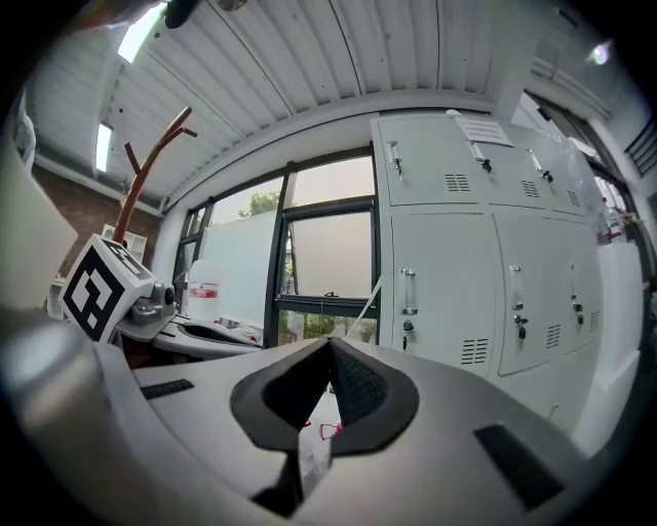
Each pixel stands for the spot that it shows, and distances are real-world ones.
dist the point at (309, 253) to the point at (258, 147) - 1.37 m.
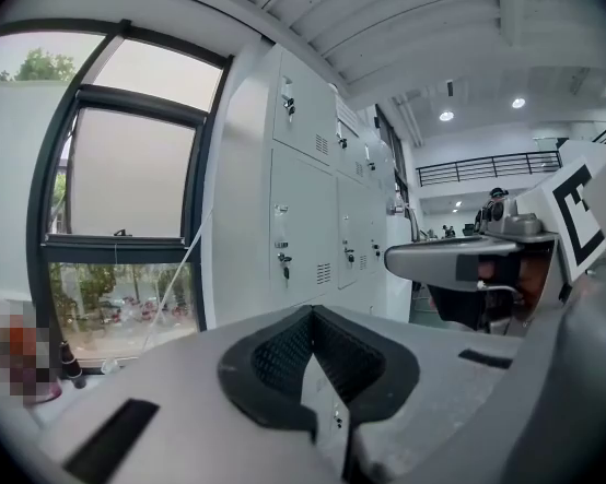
dist the point at (344, 178) to the point at (202, 178) - 0.78 m.
